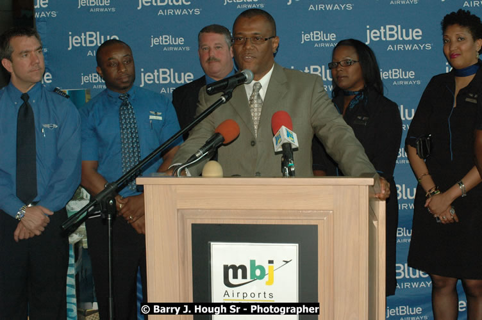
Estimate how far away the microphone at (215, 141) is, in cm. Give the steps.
Opposite edges: (234, 120), (190, 164)
Actual span across the view ≈ 24.9 cm
Apparent span = √((234 - 190)² + (164 - 120)²) = 62 px
Focal length ≈ 480 px
Depth = focal length × actual span / apparent span = 480 × 24.9 / 62 = 192.8 cm
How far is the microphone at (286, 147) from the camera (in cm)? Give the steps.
Opposite edges: (280, 110), (290, 177)
Actual span across the view ≈ 25.1 cm
Apparent span = √((290 - 280)² + (177 - 110)²) = 68 px
Depth = focal length × actual span / apparent span = 480 × 25.1 / 68 = 177.2 cm
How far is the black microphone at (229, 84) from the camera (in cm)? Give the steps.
Opposite edges: (206, 92), (253, 74)
Actual span across the view ≈ 21.7 cm
Apparent span = √((253 - 206)² + (92 - 74)²) = 50 px
Depth = focal length × actual span / apparent span = 480 × 21.7 / 50 = 208.3 cm
